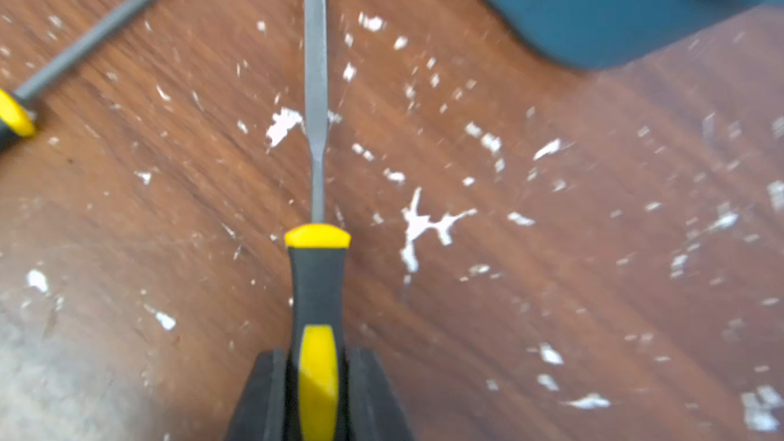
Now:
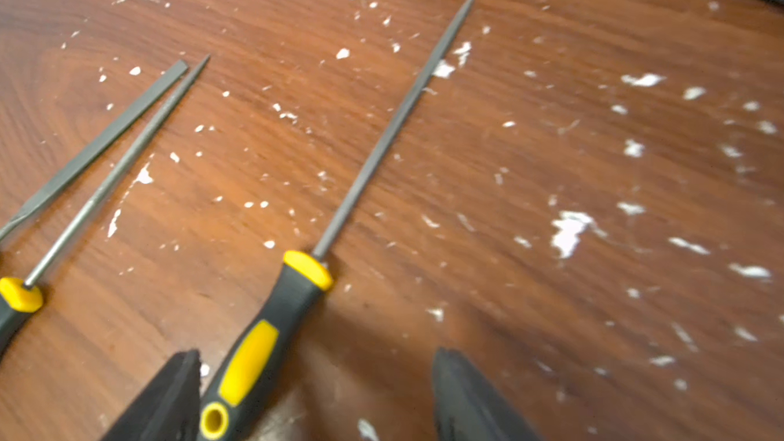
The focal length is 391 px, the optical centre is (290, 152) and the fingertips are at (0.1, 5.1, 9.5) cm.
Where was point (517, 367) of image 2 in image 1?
[207, 229]
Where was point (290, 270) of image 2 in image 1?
out of view
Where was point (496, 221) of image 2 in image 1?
[225, 105]
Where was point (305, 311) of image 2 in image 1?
out of view
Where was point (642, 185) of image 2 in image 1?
[346, 101]
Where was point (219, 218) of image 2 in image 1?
out of view
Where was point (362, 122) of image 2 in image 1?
out of view
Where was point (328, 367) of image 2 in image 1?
[8, 216]
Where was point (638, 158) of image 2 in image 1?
[349, 80]
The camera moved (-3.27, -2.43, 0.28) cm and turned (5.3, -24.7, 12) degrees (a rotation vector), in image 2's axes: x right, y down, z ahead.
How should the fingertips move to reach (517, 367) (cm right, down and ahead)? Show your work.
Same point in image 1: (207, 229)
Lens distortion: small
With the camera's turn undone = (207, 229) rotated by (-5.3, 24.7, -12) degrees = (400, 267)
Parallax in x = 400 - 517 = -117 px
Pixels from centre = 400 - 290 = 110 px
Depth = (focal length × move right - pixels from centre × move ahead) / parallax = (391 × (-3.27) - 110 × 0.28) / (-117) = (-1278.57 - 30.8) / (-117) = -1309.37 / (-117) = 11.2 cm
Right of the camera ≈ 6.5 cm
Down from the camera ≈ 5.8 cm
From the fingertips = (right, down, depth) - fingertips = (6.5, 5.8, 11.2) - (0.1, 5.1, 9.5) = (6.4, 0.7, 1.7) cm
If I closed now, would that point be between the fingertips? no
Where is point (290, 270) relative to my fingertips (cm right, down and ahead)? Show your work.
Same point in image 1: out of view, so can't triangulate
Estimated depth ≈ 12.6 cm
Right of the camera ≈ 0.0 cm
Down from the camera ≈ 3.6 cm
From the fingertips = (right, down, depth) - fingertips = (0.0, 3.6, 12.6) - (0.1, 5.1, 9.5) = (-0.1, -1.5, 3.1) cm
If I closed now, would that point be between the fingertips? no
